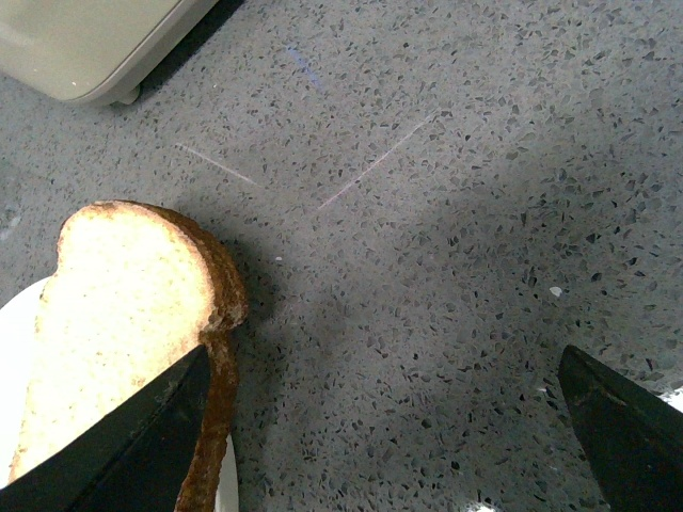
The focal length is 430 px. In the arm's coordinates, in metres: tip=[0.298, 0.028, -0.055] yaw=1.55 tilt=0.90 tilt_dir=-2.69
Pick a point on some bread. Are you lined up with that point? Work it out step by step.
Bread: at (143, 288)
Going straight down, the gripper lands at: (422, 359)
Offset right in the image ~ -0.080 m
Offset up in the image ~ 0.021 m
Image right, in the arm's axes = (cos(yaw), sin(yaw)) = (cos(1.55), sin(1.55)) = (0.021, 1.000)
Image up, in the arm's axes = (-sin(yaw), cos(yaw)) = (-1.000, 0.021)
Move = offset right * image right + offset up * image up = -0.080 * (0.021, 1.000) + 0.021 * (-1.000, 0.021) = (-0.023, -0.080) m
Goal = tip + move = (0.298, 0.028) + (-0.023, -0.080) = (0.275, -0.052) m
Distance to move = sqrt((-0.023)**2 + (-0.080)**2) = 0.083 m
Lined up (within 0.02 m)? 0.083 >= 0.02, so no
